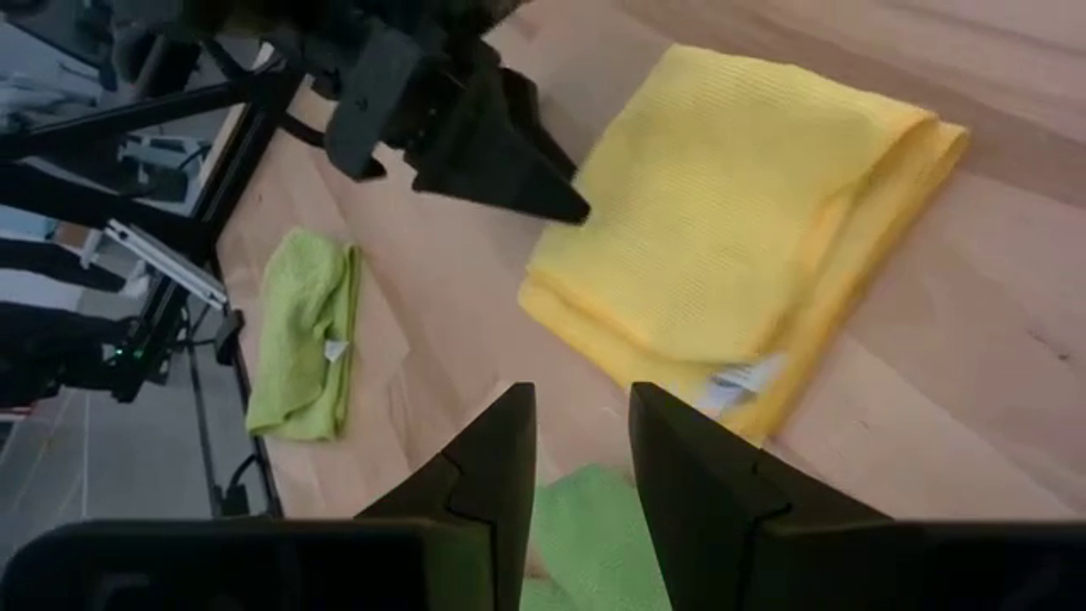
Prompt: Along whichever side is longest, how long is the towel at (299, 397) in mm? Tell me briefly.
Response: That's around 166 mm.

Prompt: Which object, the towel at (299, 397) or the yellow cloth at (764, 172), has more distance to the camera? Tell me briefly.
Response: The towel is further away.

